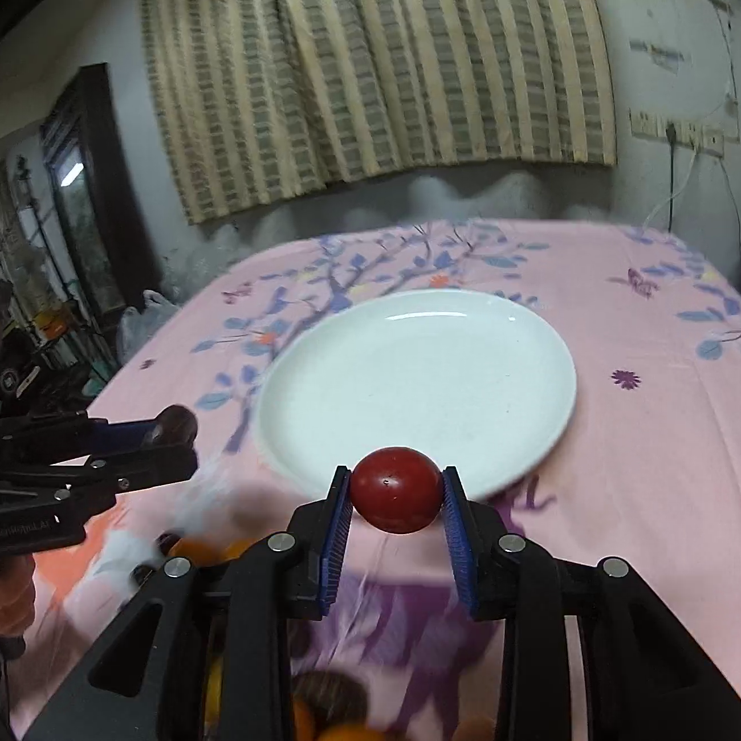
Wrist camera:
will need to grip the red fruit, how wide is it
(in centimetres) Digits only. 3.1
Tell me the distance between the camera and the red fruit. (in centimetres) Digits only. 10.6
